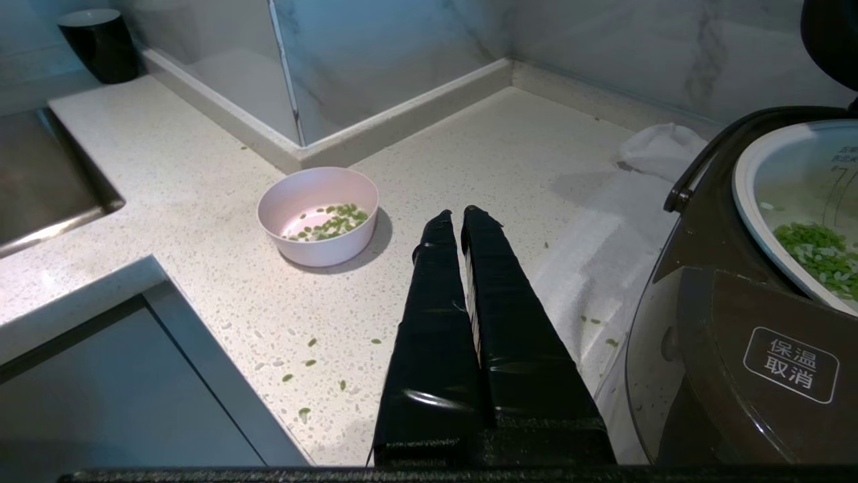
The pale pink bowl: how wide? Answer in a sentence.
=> From the image, the width of the pale pink bowl is estimated at 116 mm.
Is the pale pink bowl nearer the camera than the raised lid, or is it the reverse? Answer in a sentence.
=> The pale pink bowl and the raised lid differ in depth, and the closer of them is the raised lid.
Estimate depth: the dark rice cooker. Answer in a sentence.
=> From the lens, the dark rice cooker is about 132 mm away.
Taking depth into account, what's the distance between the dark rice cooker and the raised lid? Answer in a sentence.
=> Measured point to point, the dark rice cooker and the raised lid are 258 mm apart.
